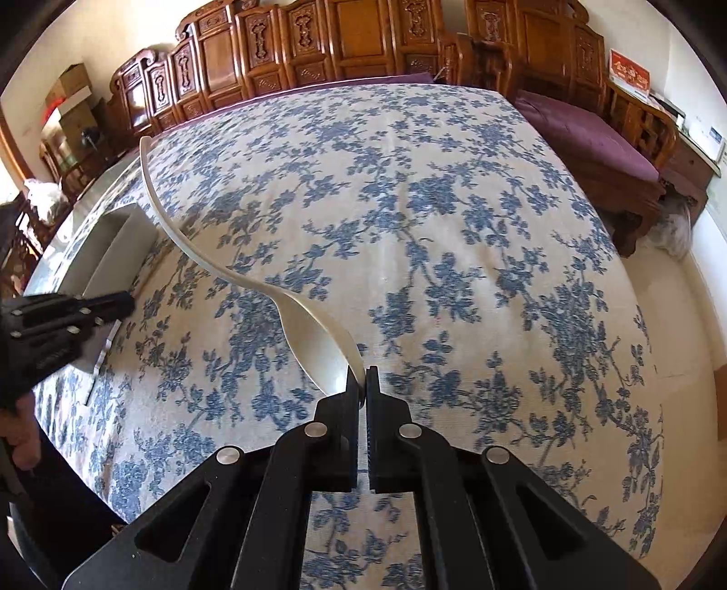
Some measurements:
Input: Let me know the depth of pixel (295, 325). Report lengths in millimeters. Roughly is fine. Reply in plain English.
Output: Around 137 millimeters.
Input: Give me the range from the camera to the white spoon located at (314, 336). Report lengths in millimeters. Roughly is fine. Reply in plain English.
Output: Around 136 millimeters.
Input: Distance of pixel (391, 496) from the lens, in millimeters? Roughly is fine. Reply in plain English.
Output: Close to 127 millimeters.
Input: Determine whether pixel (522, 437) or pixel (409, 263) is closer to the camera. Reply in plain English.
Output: pixel (522, 437)
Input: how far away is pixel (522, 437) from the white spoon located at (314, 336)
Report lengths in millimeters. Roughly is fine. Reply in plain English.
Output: Straight line: 134 millimeters.
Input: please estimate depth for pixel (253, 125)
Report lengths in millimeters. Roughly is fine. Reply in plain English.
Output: Close to 430 millimeters.
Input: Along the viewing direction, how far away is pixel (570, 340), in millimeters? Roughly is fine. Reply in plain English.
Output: Close to 157 millimeters.
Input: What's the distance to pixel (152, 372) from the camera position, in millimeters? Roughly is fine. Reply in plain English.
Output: Around 182 millimeters.
